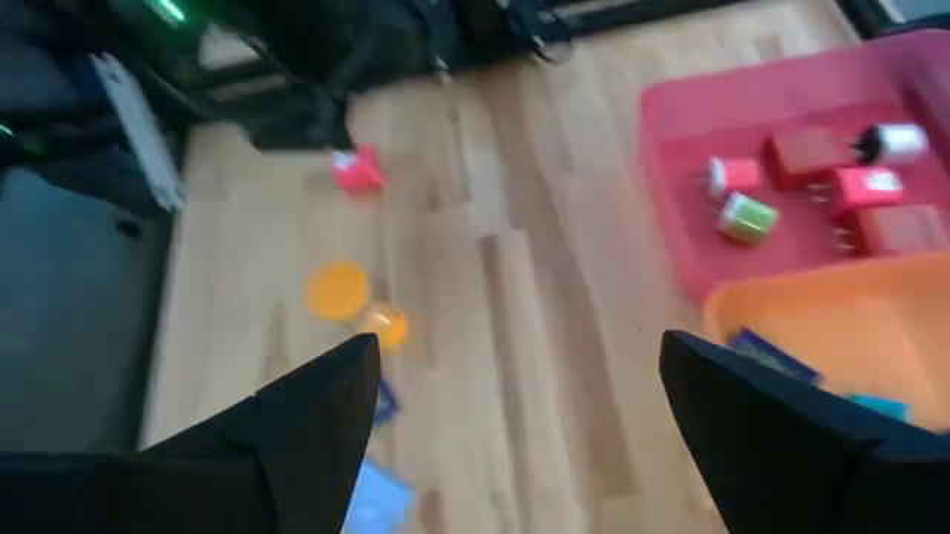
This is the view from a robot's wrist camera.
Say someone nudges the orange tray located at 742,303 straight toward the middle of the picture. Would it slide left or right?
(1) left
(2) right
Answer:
1
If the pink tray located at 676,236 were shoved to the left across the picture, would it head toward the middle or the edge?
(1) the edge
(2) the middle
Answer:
2
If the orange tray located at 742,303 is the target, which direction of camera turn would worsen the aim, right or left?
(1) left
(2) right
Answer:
1
